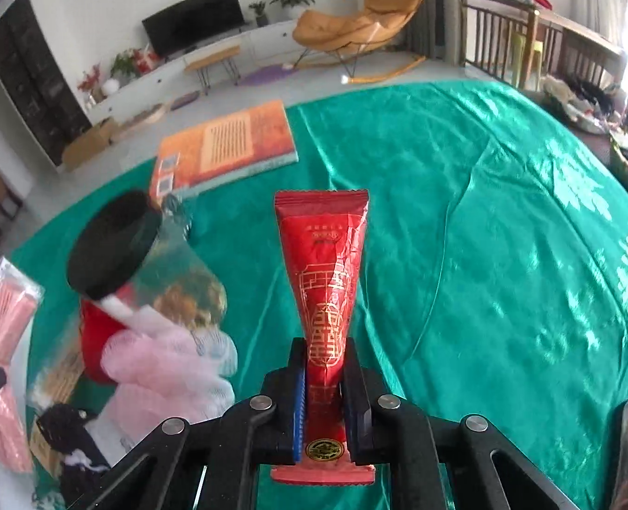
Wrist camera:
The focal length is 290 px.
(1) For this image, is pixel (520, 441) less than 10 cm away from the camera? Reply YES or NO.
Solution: NO
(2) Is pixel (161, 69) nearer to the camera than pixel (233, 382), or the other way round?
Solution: Pixel (233, 382)
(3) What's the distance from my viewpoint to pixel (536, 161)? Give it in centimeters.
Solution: About 26.6 cm
